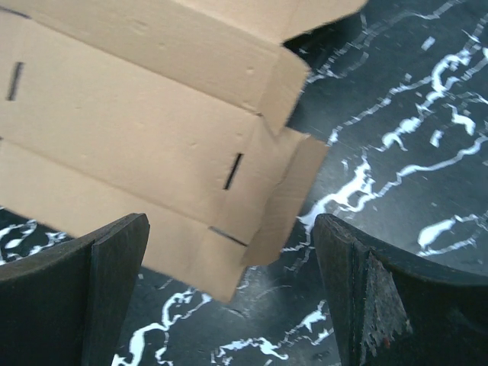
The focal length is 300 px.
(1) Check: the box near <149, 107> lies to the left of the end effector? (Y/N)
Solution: Y
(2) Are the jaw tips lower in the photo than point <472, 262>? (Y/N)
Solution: N
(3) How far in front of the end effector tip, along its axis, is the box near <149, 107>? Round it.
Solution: 10 centimetres
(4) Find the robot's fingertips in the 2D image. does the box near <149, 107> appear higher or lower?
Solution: higher
